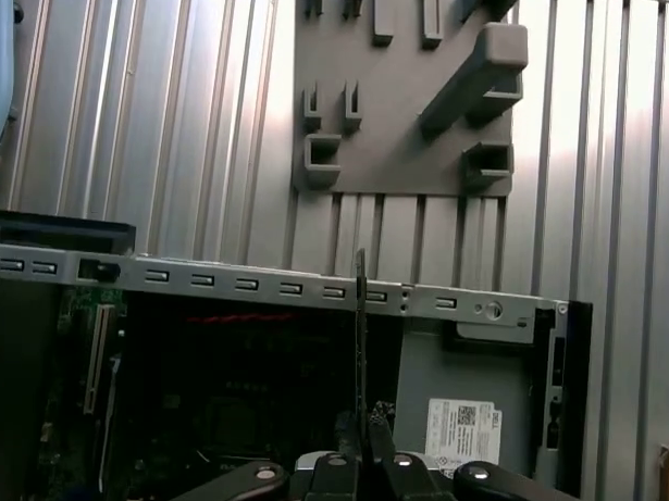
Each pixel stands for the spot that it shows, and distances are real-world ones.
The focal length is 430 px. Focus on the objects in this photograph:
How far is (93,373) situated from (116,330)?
0.04 metres

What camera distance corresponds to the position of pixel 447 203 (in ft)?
1.33

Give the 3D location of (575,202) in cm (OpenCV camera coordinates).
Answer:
(23.7, -4.7, 42.1)

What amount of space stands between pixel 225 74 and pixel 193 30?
0.05 metres

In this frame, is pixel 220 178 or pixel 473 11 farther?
pixel 473 11

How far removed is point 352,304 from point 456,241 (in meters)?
0.22

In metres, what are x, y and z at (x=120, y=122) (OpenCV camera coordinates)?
(-0.191, -0.115, 0.382)

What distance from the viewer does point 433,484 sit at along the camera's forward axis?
10.0 cm

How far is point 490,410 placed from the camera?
24.0 cm

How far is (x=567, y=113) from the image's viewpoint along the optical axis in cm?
42.6

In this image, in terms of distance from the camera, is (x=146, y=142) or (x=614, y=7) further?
(x=614, y=7)

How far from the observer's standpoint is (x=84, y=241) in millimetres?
230

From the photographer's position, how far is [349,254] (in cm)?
39.6

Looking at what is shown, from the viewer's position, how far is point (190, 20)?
39.4 centimetres

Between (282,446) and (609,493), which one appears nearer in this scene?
(282,446)

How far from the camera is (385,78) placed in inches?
15.88

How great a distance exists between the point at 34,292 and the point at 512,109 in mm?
458

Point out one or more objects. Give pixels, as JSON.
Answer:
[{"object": "ram", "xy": [359, 347]}]
